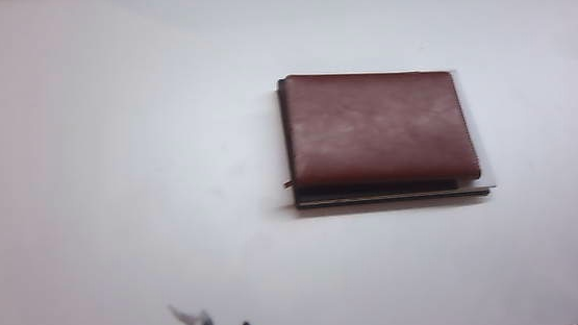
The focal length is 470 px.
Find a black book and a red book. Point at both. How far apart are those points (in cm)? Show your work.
Black book: at (393, 196), depth ≈ 56.1 cm
Red book: at (379, 129), depth ≈ 57.0 cm
Offset in the image plane ≈ 8.1 cm
Depth offset = 57.0 - 56.1 = 0.9 cm
Distance = √(offset in the image plane² + depth offset²) = √(8.1² + 0.9²) = 8.1 cm
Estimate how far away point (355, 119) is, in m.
0.575
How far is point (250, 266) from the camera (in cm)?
53.0
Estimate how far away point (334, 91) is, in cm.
59.1
